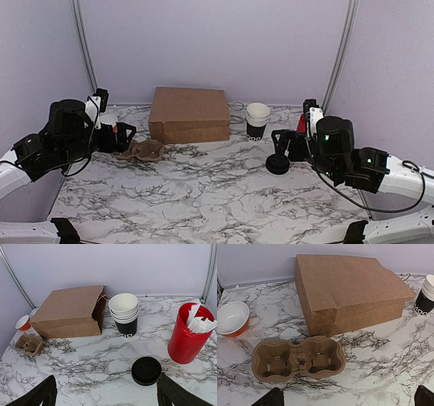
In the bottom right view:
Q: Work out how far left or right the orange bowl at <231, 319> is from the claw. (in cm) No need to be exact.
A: 34cm left
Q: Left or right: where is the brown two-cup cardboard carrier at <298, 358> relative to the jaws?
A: left
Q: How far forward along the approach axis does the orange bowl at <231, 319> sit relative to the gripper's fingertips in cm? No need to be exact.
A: 27cm
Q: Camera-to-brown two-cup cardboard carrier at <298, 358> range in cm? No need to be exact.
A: 32cm
